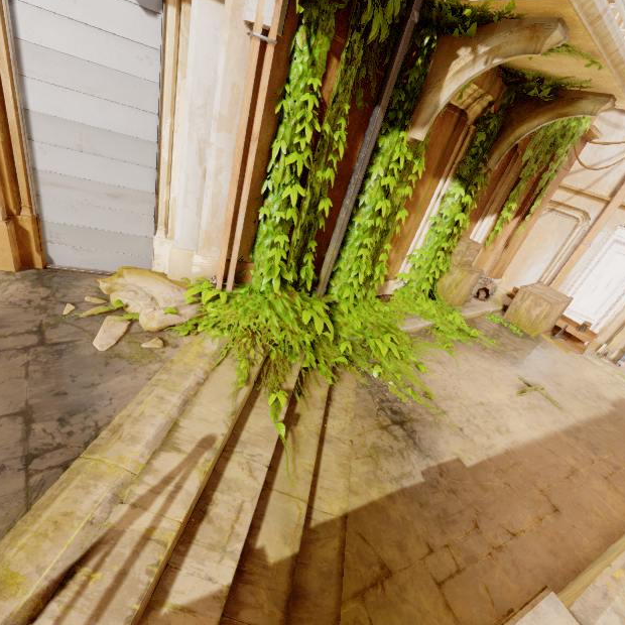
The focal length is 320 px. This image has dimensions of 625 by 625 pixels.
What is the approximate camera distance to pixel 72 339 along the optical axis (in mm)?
3120

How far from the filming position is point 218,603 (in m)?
1.93

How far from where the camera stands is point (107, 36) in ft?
9.86

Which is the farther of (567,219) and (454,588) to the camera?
(567,219)

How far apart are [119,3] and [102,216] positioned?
6.63ft

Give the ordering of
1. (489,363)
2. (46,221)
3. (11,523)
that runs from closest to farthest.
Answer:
1. (11,523)
2. (46,221)
3. (489,363)

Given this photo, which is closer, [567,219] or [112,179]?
[112,179]

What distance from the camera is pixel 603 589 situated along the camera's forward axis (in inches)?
71.9

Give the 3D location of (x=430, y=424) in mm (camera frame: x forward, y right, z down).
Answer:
(4282, 1579, 1495)

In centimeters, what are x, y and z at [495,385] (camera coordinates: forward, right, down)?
(555, 317, 126)

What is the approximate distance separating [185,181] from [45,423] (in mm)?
2676

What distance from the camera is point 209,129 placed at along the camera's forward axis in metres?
3.44

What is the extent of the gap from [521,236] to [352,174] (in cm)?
702

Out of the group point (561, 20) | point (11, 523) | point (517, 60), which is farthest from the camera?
point (517, 60)

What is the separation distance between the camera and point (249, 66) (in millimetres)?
2950

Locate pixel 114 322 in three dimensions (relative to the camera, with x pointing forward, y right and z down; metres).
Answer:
(3.44, -2.09, 0.10)

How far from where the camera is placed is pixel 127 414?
8.46 ft

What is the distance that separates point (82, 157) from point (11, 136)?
57cm

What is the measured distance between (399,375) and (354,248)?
2130mm

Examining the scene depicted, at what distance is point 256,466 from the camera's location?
2718 millimetres

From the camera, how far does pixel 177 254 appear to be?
406 centimetres

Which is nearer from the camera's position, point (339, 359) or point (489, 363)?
point (339, 359)

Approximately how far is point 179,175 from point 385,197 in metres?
2.94
